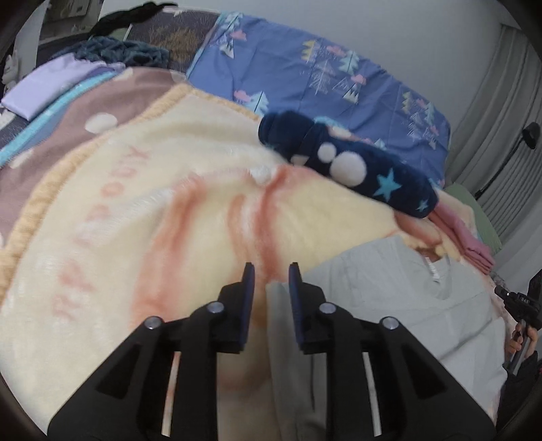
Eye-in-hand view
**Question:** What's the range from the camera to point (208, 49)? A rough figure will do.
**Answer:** approx. 65 cm

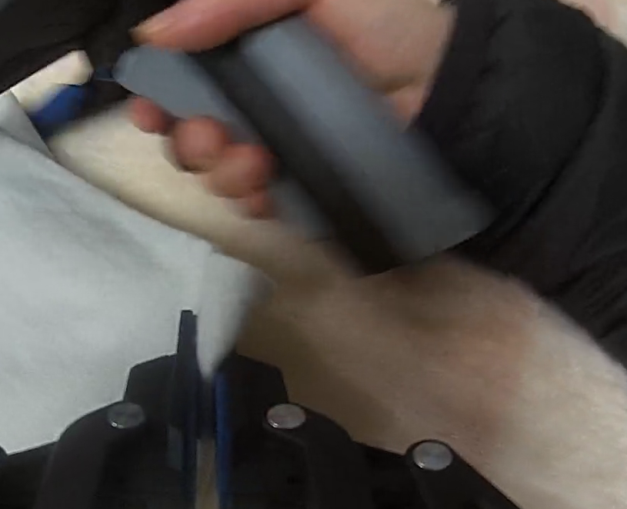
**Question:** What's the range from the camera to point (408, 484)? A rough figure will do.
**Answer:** approx. 7 cm

